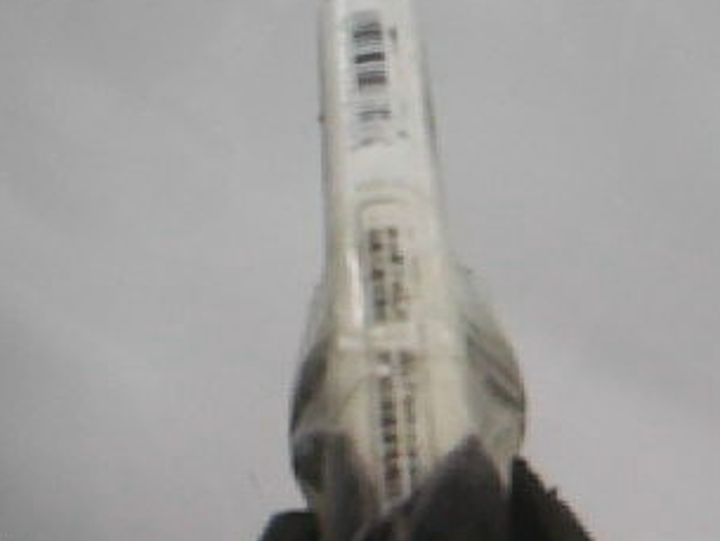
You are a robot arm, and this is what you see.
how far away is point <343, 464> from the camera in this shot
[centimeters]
Its depth is about 10.5 cm.
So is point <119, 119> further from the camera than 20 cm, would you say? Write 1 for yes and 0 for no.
1
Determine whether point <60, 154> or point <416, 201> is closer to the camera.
Point <416, 201>, it seems.
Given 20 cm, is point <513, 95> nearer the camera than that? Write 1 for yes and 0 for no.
0
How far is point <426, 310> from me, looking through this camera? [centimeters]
Close to 10.8 cm.
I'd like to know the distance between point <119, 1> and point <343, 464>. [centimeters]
31.1 cm
